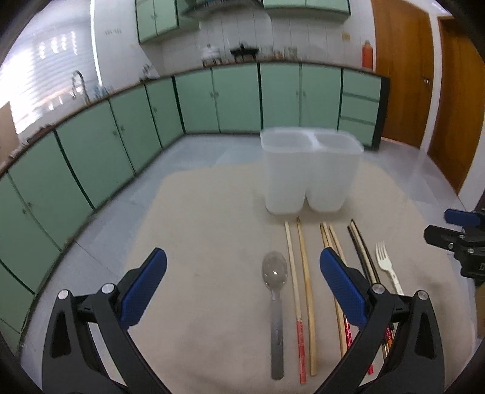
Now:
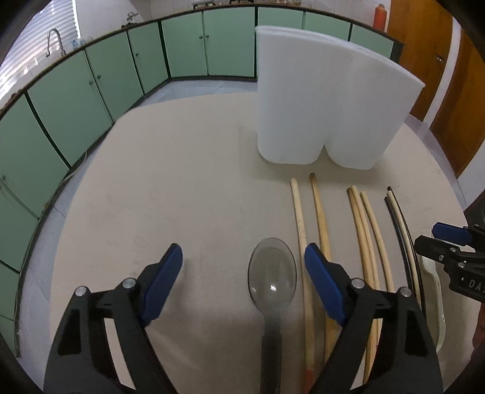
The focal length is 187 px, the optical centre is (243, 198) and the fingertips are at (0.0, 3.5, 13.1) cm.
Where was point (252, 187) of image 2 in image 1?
[263, 228]
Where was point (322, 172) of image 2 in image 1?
[304, 216]
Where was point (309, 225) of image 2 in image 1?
[295, 246]
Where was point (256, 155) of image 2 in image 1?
[265, 210]
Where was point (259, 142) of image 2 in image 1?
[266, 203]
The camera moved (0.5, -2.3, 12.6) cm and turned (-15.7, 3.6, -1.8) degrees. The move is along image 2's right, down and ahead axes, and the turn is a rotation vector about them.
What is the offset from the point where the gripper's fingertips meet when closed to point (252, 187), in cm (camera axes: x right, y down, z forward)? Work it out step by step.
Match in image 1: (263, 228)
Lens distortion: small
With the camera's turn undone = (263, 228) rotated by (15.7, -3.6, 1.8) degrees = (251, 177)
Parallax in y = 177 - 187 = -10 px
Pixels from centre = 177 - 198 = -21 px
Depth = (focal length · move down - pixels from centre · move ahead) / parallax = (187 · (-2.3) - (-21) · 12.6) / (-10) = (-430.1 - (-264.6)) / (-10) = -165.5 / (-10) = 16.6 cm
Right of the camera = (x - centre x) · depth / focal length = (252 - 243) · 16.6 / 187 = 0.8 cm
Down from the camera = (y - centre y) · depth / focal length = (187 - 198) · 16.6 / 187 = -1.0 cm
Offset = (right, down, depth) - fingertips = (0.8, -1.0, 16.6) - (0.0, 3.5, 13.1) = (0.8, -4.5, 3.5) cm
Between the fingers? no
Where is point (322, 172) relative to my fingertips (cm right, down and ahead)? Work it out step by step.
Match in image 1: (304, 216)
Lens distortion: small
With the camera's turn undone = (304, 216) rotated by (15.7, -3.6, 1.8) degrees = (292, 166)
Parallax in x = 292 - 322 = -30 px
Pixels from centre = 292 - 243 = 49 px
Depth = (focal length · move right - pixels from centre · move ahead) / parallax = (187 · 0.5 - 49 · 12.6) / (-30) = (93.5 - 617.4) / (-30) = -523.9 / (-30) = 17.5 cm
Right of the camera ≈ 7.9 cm
Down from the camera ≈ -2.7 cm
Offset = (right, down, depth) - fingertips = (7.9, -2.7, 17.5) - (0.0, 3.5, 13.1) = (7.9, -6.2, 4.4) cm
Between the fingers? no
